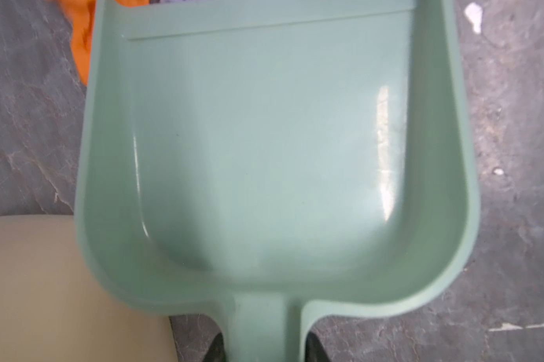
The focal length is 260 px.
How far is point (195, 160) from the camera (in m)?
0.12
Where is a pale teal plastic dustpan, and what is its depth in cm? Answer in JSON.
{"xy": [278, 196], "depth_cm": 11.8}
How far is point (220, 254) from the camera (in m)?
0.12
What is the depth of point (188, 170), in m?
0.12
